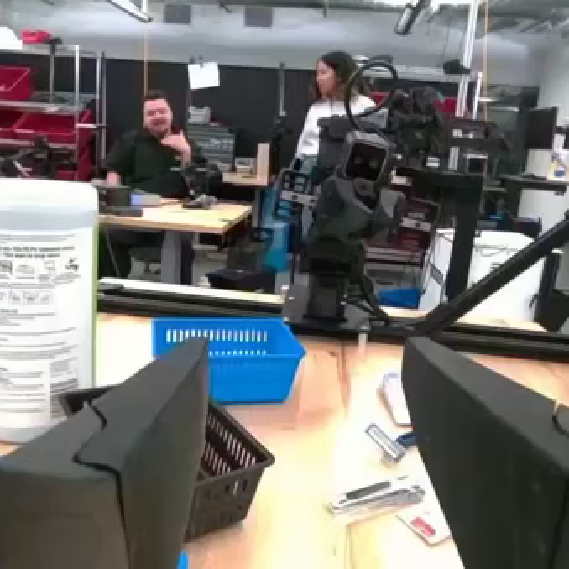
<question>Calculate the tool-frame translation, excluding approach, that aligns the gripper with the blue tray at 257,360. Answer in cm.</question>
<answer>Left 1.4 cm, down 21.0 cm.</answer>
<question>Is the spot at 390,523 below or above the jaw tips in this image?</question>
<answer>Below.</answer>
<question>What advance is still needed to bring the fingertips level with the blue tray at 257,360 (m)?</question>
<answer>0.380 m.</answer>
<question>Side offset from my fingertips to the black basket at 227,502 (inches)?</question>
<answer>Left 1.3 in.</answer>
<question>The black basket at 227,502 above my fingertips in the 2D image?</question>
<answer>No.</answer>
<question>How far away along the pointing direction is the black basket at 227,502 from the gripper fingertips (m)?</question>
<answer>0.188 m.</answer>
